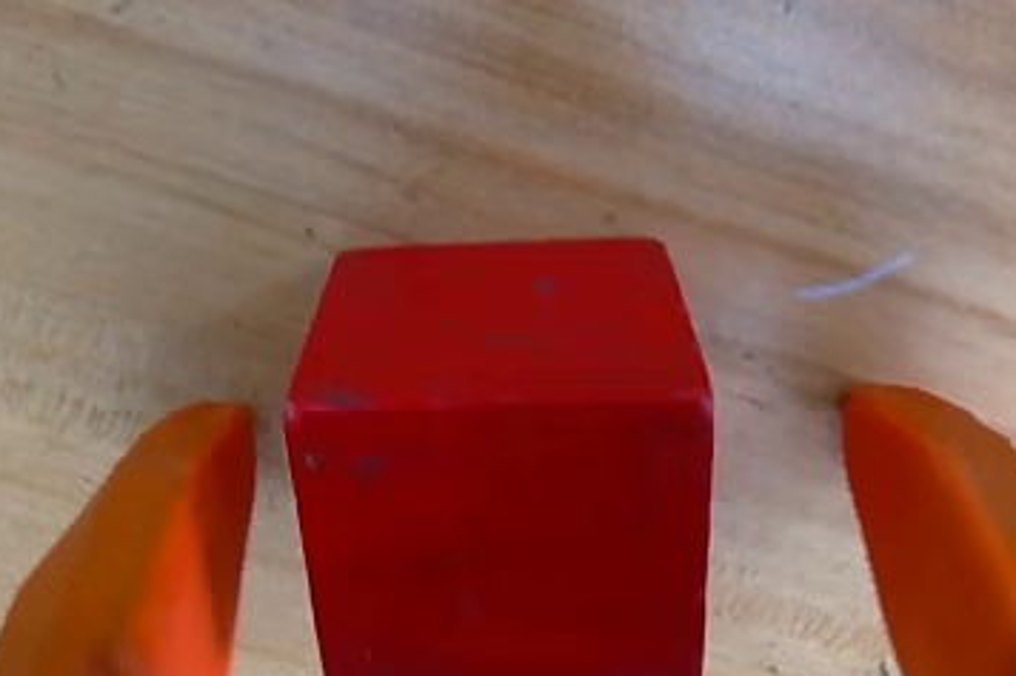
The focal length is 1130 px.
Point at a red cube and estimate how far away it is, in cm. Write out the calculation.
Position in the image: (500, 406)
Edges: (294, 487), (708, 473)
Span in pixels = √((708 − 294)² + (487 − 473)²) = 414 px
Actual span ≈ 3.8 cm
Distance = focal length × actual span ÷ span in pixels = 1130 × 3.8 ÷ 414 = 10.4 cm
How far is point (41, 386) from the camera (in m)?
0.148
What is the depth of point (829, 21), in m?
0.125
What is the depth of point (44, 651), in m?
0.093
